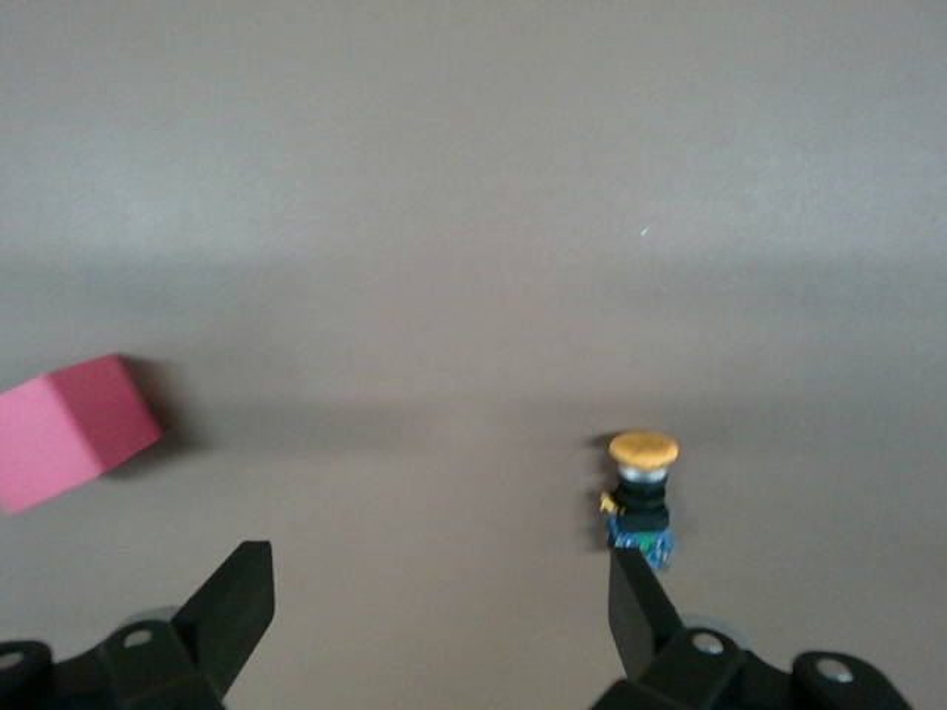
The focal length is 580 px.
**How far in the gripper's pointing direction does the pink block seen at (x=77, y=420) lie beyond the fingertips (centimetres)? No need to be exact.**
13 cm

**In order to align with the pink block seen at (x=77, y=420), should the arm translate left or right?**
Left

